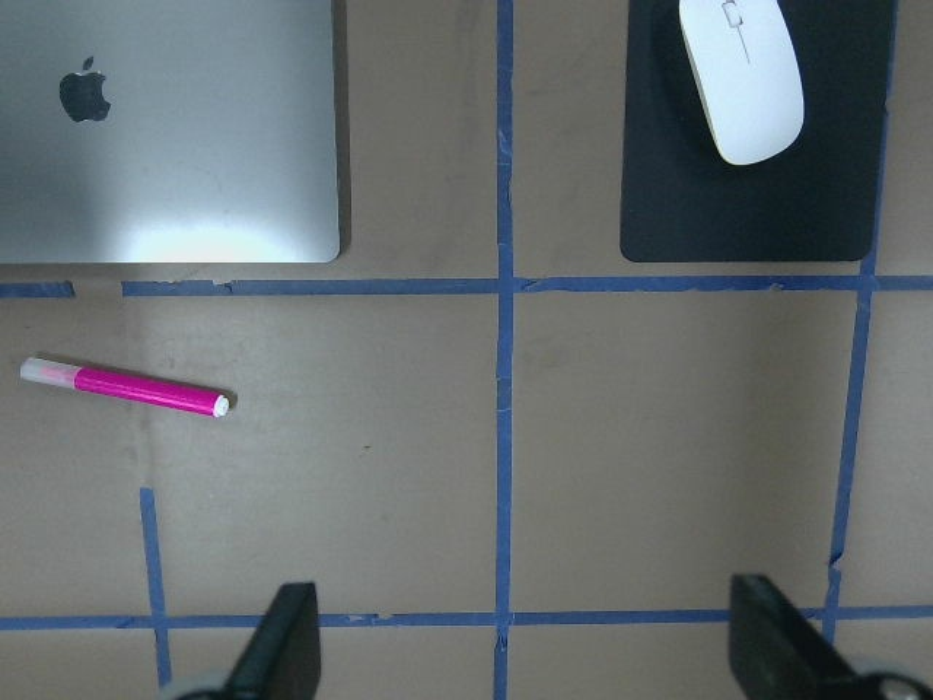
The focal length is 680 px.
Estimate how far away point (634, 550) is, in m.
0.48
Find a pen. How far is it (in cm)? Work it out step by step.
Location: (126, 388)
Opposite edges: (21, 366), (228, 406)
Size in pixels = sqrt((228 - 21)^2 + (406 - 366)^2) = 211 px
Physical size: about 13.8 cm
Depth = focal length * physical size / size in pixels = 680 * 13.8 / 211 = 44.5 cm
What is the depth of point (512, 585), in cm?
48.2
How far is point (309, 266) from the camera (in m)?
0.44
